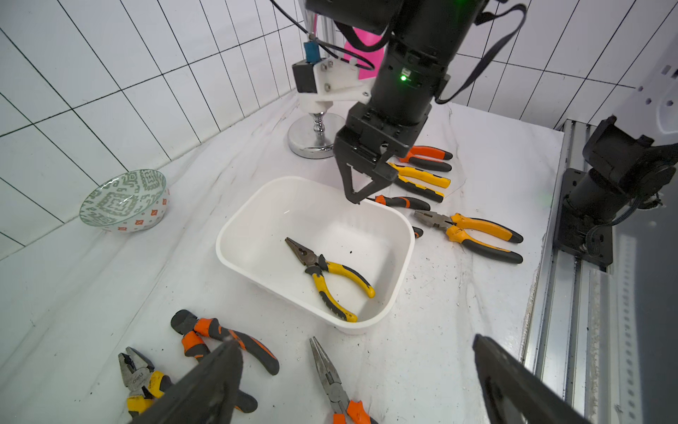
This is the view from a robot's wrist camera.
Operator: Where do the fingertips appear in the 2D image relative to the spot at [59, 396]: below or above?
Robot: above
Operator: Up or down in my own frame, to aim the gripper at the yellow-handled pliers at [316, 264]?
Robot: down
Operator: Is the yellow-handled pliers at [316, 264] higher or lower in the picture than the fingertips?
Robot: higher
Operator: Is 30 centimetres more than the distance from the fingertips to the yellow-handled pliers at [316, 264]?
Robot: yes
